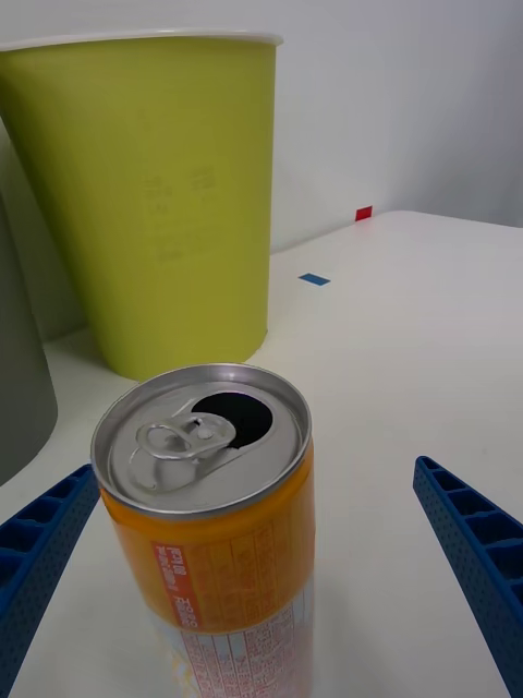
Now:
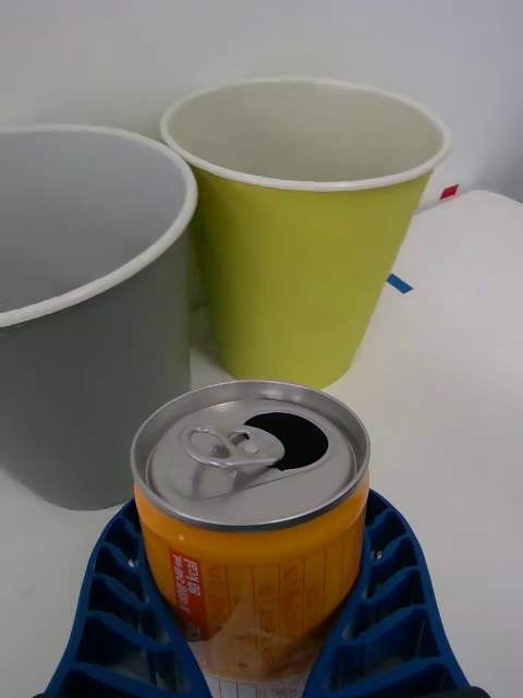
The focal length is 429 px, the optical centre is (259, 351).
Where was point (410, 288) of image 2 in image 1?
[326, 281]
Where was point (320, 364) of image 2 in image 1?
[207, 329]
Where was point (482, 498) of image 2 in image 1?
[422, 448]
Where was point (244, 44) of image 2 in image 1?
[90, 25]
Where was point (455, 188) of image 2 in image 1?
[370, 209]
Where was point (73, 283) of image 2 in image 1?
out of view
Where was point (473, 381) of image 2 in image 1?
[400, 343]
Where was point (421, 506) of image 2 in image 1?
[343, 468]
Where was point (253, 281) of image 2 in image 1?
[88, 205]
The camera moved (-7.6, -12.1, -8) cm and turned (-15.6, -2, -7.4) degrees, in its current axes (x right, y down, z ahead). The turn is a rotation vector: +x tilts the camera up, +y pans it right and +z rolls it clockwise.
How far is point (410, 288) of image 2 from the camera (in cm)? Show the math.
In image 1: (326, 281)
Lens distortion: small
With the camera's turn undone = (326, 281) rotated by (15.6, 2, 7.4) degrees = (365, 163)
Shift in y = 163 - 288 = -125 px
Pixels from centre = 163 - 351 = -188 px
Depth = (focal length × move down - pixels from centre × move ahead) / shift = (429 × (-12.1) - (-188) × (-8)) / (-125) = (-5190.9 - 1504) / (-125) = -6694.9 / (-125) = 53.6 cm
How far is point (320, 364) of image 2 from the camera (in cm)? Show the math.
In image 1: (207, 329)
Lens distortion: small
With the camera's turn undone = (207, 329) rotated by (15.6, 2, 7.4) degrees = (231, 202)
Shift in y = 202 - 364 = -162 px
Pixels from centre = 202 - 351 = -149 px
Depth = (focal length × move down - pixels from centre × move ahead) / shift = (429 × (-12.1) - (-149) × (-8)) / (-162) = (-5190.9 - 1192) / (-162) = -6382.9 / (-162) = 39.4 cm
